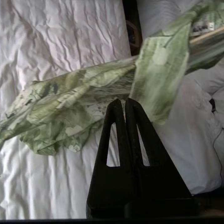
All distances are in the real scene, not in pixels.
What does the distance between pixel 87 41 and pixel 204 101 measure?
969mm

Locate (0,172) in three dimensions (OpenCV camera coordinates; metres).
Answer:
(-0.291, 0.159, 0.508)

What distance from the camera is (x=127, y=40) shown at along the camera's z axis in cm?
106.0

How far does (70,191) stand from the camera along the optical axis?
0.617 m

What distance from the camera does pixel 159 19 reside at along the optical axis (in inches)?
58.25

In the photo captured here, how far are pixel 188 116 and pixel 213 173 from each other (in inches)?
15.68

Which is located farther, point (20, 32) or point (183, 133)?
point (183, 133)

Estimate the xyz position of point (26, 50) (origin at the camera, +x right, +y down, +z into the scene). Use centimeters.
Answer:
(-28.1, -20.0, 64.8)

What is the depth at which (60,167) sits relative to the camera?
0.615 metres

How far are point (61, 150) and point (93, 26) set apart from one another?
0.571 metres

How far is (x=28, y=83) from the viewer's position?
0.626 meters

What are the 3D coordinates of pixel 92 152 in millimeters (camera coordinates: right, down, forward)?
(-71, 145, 705)

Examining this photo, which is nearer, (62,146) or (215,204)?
(62,146)

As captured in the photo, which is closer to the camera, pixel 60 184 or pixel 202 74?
pixel 60 184

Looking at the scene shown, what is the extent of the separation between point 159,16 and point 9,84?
125.8 cm

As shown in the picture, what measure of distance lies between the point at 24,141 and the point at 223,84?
131.6 cm

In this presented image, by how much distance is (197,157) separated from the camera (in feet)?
4.237

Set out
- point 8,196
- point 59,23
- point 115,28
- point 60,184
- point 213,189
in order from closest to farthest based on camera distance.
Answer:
1. point 8,196
2. point 60,184
3. point 59,23
4. point 115,28
5. point 213,189

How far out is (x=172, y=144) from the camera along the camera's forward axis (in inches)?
54.98

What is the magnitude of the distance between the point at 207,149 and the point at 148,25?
998 millimetres

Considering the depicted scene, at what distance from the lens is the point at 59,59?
2.392ft

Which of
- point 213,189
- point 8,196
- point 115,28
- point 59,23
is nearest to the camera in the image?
point 8,196

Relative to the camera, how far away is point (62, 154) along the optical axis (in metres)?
0.632
